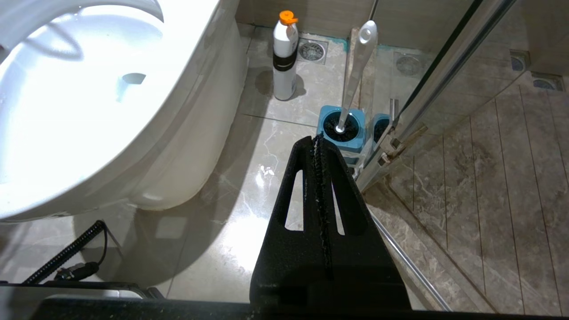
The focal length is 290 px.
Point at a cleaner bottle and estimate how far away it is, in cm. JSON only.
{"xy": [285, 34], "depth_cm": 64.5}
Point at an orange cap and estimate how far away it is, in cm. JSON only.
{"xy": [287, 16], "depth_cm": 61.7}
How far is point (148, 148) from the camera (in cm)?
38.9
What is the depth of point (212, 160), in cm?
72.7
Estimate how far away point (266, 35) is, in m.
0.950
